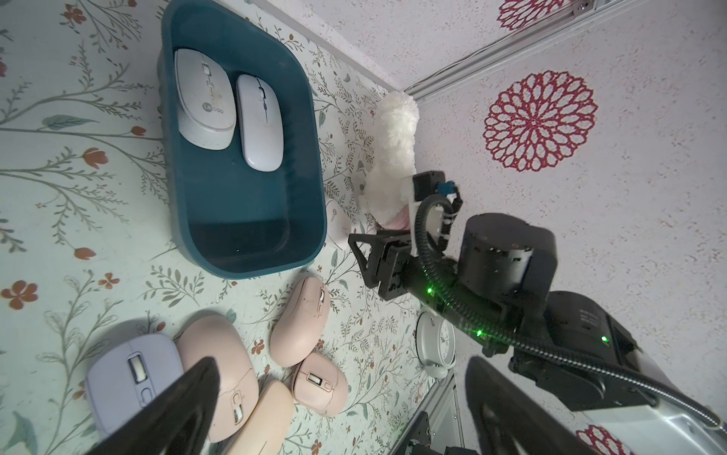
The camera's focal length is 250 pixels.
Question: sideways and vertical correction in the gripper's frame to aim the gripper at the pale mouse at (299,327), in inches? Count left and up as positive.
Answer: [2.2, -6.0]

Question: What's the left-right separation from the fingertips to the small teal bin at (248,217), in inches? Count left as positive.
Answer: 4.6

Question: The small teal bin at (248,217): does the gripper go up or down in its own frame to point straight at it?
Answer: down

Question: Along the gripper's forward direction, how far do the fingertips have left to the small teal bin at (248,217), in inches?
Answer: 8.4

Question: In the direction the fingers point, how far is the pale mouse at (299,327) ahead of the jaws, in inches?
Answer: 6.2

